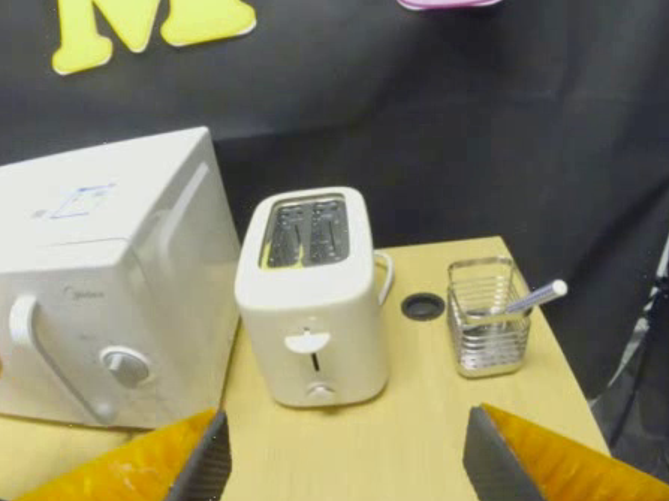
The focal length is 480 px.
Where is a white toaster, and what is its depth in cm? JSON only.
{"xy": [306, 260], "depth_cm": 42.3}
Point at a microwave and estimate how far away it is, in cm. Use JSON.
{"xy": [60, 260], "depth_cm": 31.2}
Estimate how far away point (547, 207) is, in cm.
74.4
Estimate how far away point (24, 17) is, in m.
0.604
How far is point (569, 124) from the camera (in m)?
0.672
